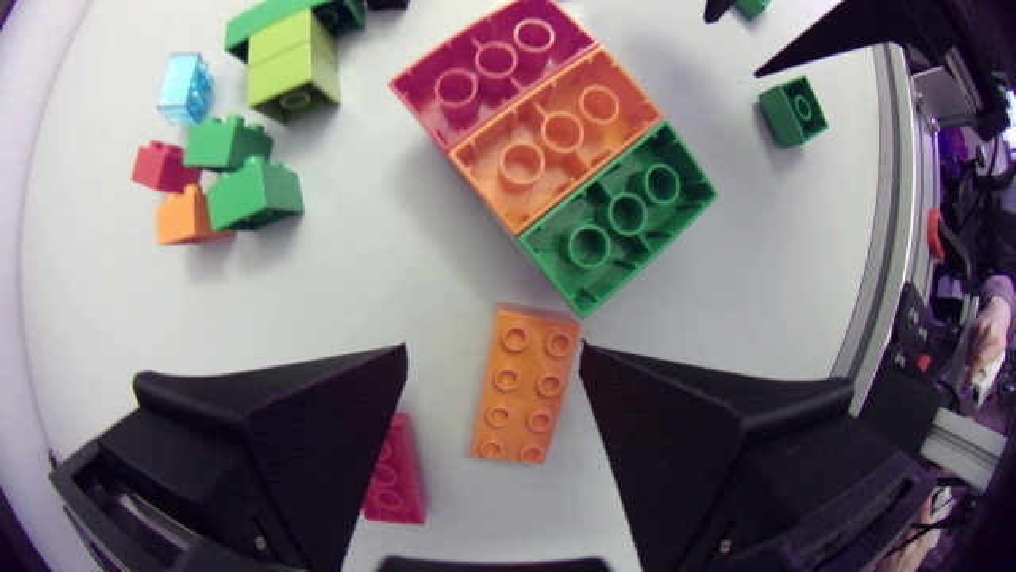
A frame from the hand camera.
Q1. What does the loose orange brick measure across, in cm? Answer in JSON.
A1. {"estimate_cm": 3.0}

Q2. Between the loose orange brick and the duplo block, which is at greater depth? Answer in JSON.
A2. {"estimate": "loose orange brick"}

